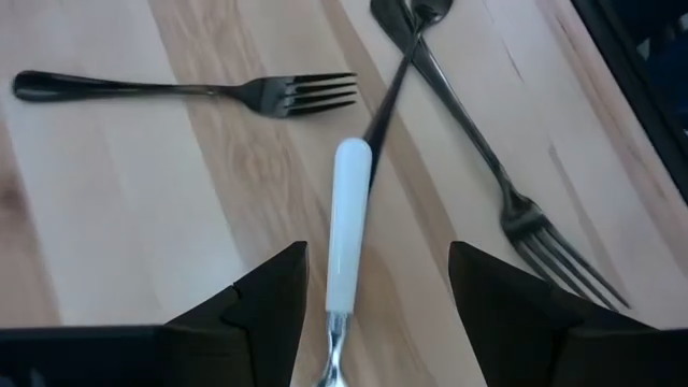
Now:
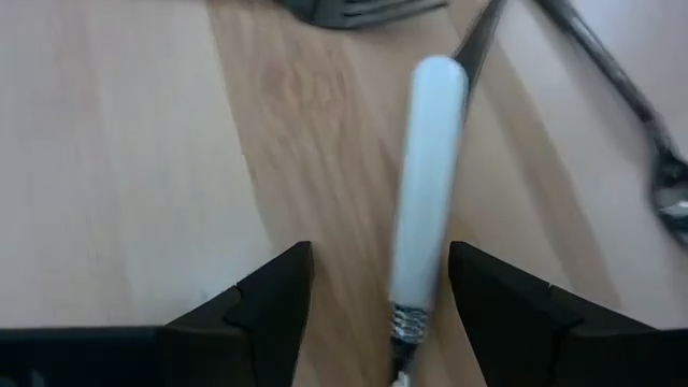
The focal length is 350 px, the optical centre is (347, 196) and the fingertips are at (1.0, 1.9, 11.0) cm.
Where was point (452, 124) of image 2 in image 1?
[363, 188]
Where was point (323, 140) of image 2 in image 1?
[278, 202]
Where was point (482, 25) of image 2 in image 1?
[386, 107]
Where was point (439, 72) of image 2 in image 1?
[353, 152]
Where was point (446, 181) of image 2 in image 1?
[360, 228]
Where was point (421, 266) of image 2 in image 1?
[345, 285]
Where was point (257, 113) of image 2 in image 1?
[231, 187]
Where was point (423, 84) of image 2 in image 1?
[342, 160]
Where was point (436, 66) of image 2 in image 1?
[351, 147]
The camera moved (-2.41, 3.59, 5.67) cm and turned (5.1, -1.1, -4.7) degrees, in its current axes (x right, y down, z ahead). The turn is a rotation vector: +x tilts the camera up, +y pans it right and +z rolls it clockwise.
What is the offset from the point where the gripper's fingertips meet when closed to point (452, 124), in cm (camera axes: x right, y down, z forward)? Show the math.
Same point in image 1: (363, 188)
Lens distortion: small
Without the rotation = (363, 188) rotated by (-5.1, 1.1, 4.7) degrees = (369, 221)
Parallax in y = 221 - 124 = 97 px
Pixels from centre = 221 - 196 = 25 px
Depth = (focal length * move down - pixels from centre * move ahead) / parallax = (350 * 3.59 - 25 * 5.67) / 97 = (1256.5 - 141.75) / 97 = 1114.75 / 97 = 11.5 cm
Right of the camera = (x - centre x) * depth / focal length = (452 - 347) * 11.5 / 350 = 3.5 cm
Down from the camera = (y - centre y) * depth / focal length = (124 - 196) * 11.5 / 350 = -2.4 cm
Offset = (right, down, depth) - fingertips = (3.5, -2.4, 11.5) - (1.0, 1.9, 11.0) = (2.5, -4.3, 0.5) cm
If I closed now, would that point be between the fingertips? no
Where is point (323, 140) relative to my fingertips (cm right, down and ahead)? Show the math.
Same point in image 1: (278, 202)
Lens distortion: small
Without the rotation = (278, 202) rotated by (-5.1, 1.1, 4.7) degrees = (283, 228)
Parallax in y = 228 - 140 = 88 px
Pixels from centre = 228 - 196 = 32 px
Depth = (focal length * move down - pixels from centre * move ahead) / parallax = (350 * 3.59 - 32 * 5.67) / 88 = (1256.5 - 181.44) / 88 = 1075.06 / 88 = 12.2 cm
Right of the camera = (x - centre x) * depth / focal length = (323 - 347) * 12.2 / 350 = -0.8 cm
Down from the camera = (y - centre y) * depth / focal length = (140 - 196) * 12.2 / 350 = -2.0 cm
Offset = (right, down, depth) - fingertips = (-0.8, -2.0, 12.2) - (1.0, 1.9, 11.0) = (-1.8, -3.9, 1.2) cm
If I closed now, would that point be between the fingertips? no
